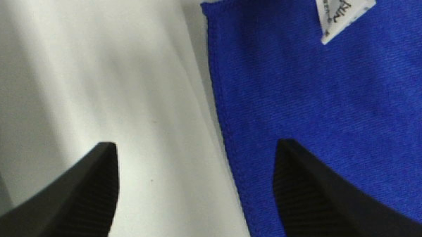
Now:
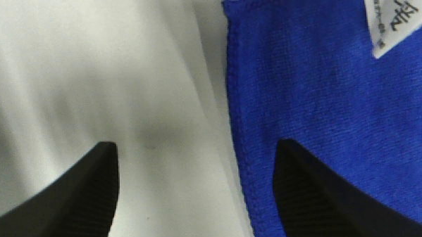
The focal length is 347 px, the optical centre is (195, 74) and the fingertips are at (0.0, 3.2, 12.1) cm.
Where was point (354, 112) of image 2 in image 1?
[313, 90]
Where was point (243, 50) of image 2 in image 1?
[221, 42]
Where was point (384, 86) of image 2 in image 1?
[337, 69]
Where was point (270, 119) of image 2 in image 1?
[246, 96]
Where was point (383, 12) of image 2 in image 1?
[331, 9]
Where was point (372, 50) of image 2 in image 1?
[321, 38]
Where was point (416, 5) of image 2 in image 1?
[349, 2]
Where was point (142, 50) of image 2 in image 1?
[146, 43]
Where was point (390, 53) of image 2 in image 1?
[336, 40]
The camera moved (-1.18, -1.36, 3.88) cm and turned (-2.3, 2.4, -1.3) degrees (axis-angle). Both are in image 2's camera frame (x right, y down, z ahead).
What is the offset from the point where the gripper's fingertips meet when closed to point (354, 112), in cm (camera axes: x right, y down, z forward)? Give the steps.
In image 1: (313, 90)
Lens distortion: small
Without the rotation = (313, 90) rotated by (2.3, -2.4, 1.3) degrees = (297, 78)
Parallax in x = 297 - 354 = -57 px
Pixels from centre = 297 - 195 = 102 px
Depth = (focal length * move right - pixels from centre * move ahead) / parallax = (347 * (-1.18) - 102 * 3.88) / (-57) = (-409.46 - 395.76) / (-57) = -805.22 / (-57) = 14.1 cm
Right of the camera = (x - centre x) * depth / focal length = (354 - 195) * 14.1 / 347 = 6.5 cm
Down from the camera = (y - centre y) * depth / focal length = (112 - 74) * 14.1 / 347 = 1.5 cm
Offset = (right, down, depth) - fingertips = (6.5, 1.5, 14.1) - (0.0, 3.2, 12.1) = (6.5, -1.7, 2.0) cm
Between the fingers? no
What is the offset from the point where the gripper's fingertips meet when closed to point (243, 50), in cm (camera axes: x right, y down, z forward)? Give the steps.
In image 1: (221, 42)
Lens distortion: small
Without the rotation = (221, 42) rotated by (2.3, -2.4, 1.3) degrees = (207, 28)
Parallax in x = 207 - 243 = -36 px
Pixels from centre = 207 - 195 = 12 px
Depth = (focal length * move right - pixels from centre * move ahead) / parallax = (347 * (-1.18) - 12 * 3.88) / (-36) = (-409.46 - 46.56) / (-36) = -456.02 / (-36) = 12.7 cm
Right of the camera = (x - centre x) * depth / focal length = (243 - 195) * 12.7 / 347 = 1.8 cm
Down from the camera = (y - centre y) * depth / focal length = (50 - 74) * 12.7 / 347 = -0.9 cm
Offset = (right, down, depth) - fingertips = (1.8, -0.9, 12.7) - (0.0, 3.2, 12.1) = (1.8, -4.1, 0.6) cm
Between the fingers? no
